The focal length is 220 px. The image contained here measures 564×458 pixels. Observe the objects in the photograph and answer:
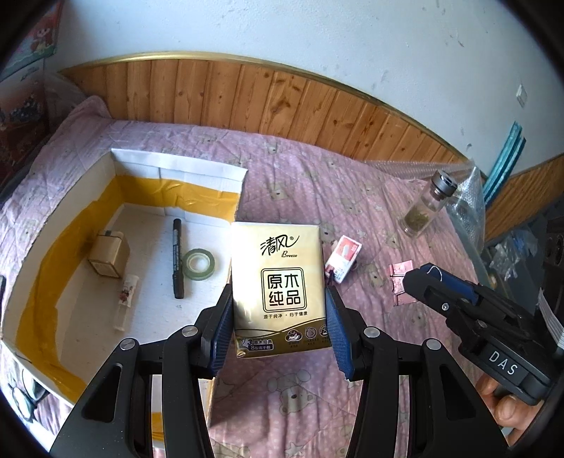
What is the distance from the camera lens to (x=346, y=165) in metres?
0.63

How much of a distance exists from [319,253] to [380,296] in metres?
0.29

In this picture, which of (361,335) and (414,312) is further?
(414,312)

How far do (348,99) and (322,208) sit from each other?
0.36 meters

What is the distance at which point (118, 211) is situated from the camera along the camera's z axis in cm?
30.0

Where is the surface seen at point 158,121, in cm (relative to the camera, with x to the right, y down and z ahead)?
(-38.1, -35.6, 54.3)

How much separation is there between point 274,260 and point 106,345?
0.26 m

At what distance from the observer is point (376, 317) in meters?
0.32

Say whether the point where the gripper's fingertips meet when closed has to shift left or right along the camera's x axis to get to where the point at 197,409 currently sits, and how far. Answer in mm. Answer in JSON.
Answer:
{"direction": "left", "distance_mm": 23}

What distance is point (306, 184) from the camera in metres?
0.50

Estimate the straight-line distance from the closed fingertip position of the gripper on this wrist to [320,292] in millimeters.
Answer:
29

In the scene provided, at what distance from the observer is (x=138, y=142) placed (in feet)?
1.48

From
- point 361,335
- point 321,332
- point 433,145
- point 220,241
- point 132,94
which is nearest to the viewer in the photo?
point 361,335

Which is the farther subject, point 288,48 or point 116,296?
point 288,48

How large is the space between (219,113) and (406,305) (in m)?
0.67

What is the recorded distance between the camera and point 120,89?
0.43m

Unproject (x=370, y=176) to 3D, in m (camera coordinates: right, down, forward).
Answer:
(0.290, -0.181, 0.633)

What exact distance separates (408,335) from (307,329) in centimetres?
31.6

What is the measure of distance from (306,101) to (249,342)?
2.028 feet

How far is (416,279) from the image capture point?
4.99 inches

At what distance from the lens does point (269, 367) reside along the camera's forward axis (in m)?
0.23

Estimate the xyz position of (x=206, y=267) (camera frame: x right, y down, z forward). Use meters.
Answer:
(-0.103, 0.047, 0.294)

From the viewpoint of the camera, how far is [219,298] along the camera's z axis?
0.10 metres

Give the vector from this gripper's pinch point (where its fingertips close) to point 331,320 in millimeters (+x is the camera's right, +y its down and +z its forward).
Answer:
(26, 7, -32)

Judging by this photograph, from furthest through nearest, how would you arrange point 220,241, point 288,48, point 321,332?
point 288,48 → point 220,241 → point 321,332

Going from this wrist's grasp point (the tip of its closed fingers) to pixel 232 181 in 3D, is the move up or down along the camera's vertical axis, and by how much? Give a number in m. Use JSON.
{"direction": "up", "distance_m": 0.105}

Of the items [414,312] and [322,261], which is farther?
[414,312]
